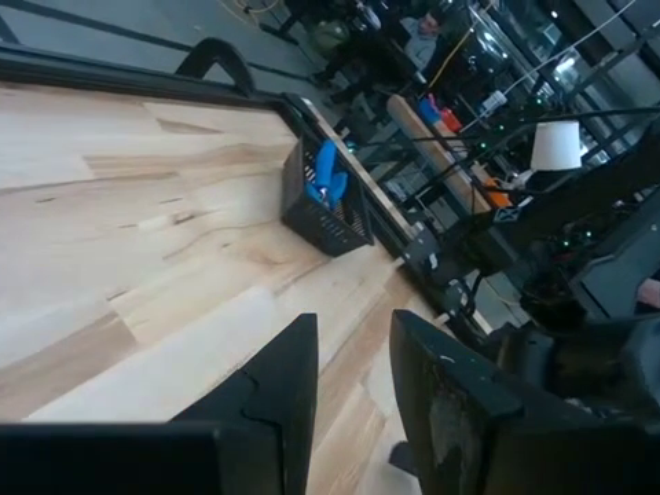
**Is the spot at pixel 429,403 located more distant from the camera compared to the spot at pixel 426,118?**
no

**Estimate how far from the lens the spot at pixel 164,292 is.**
316 millimetres

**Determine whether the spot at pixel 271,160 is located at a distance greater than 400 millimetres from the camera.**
yes

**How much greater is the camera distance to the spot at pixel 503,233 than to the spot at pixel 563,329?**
255 millimetres

